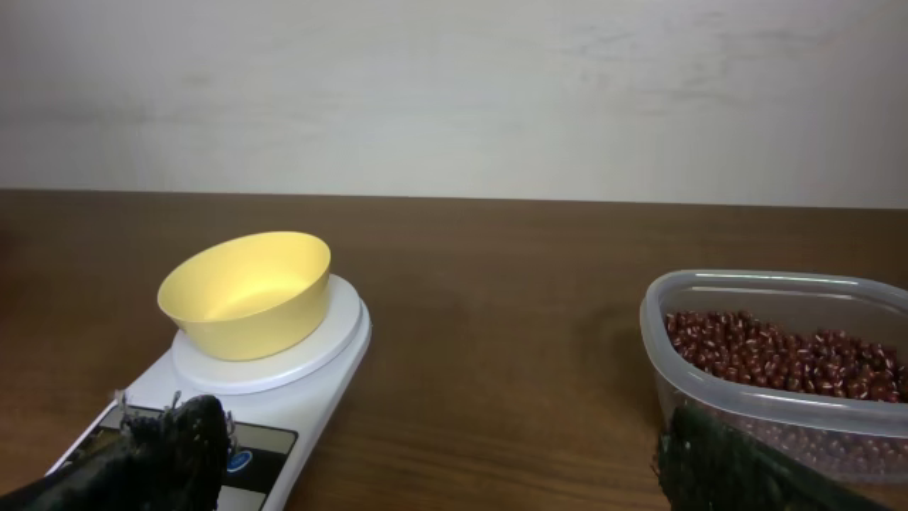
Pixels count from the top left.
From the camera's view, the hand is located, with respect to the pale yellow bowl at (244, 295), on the right.
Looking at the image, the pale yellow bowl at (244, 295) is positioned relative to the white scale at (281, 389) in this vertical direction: up.
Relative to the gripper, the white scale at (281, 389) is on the left.
